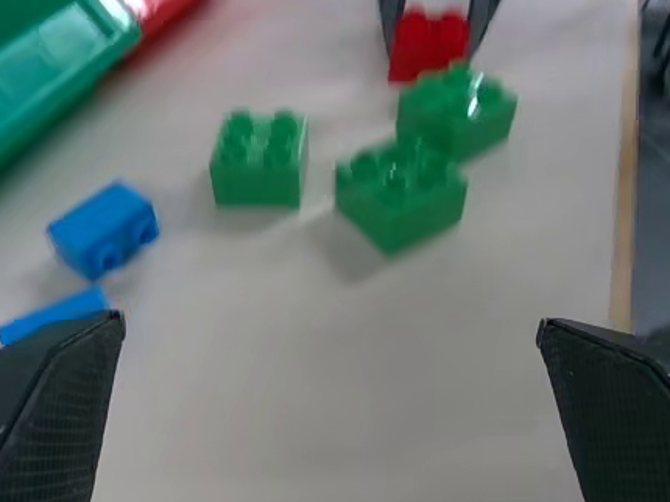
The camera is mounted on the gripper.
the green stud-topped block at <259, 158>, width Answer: 3.3 cm
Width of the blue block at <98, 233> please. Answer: 3.4 cm
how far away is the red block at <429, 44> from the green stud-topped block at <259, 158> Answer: 10.2 cm
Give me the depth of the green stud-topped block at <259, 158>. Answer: 21.9 cm
